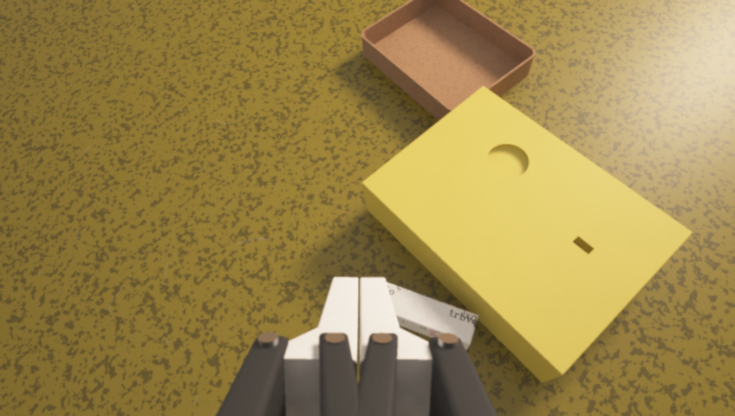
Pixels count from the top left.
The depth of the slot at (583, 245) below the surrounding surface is 0.8cm.
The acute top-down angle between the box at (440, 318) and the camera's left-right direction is 22 degrees.
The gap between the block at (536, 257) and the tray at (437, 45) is 0.5cm.
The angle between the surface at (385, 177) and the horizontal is 0 degrees.
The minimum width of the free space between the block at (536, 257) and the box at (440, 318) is 0.5cm.
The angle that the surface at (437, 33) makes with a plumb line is 90 degrees.
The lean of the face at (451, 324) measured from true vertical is 90 degrees.
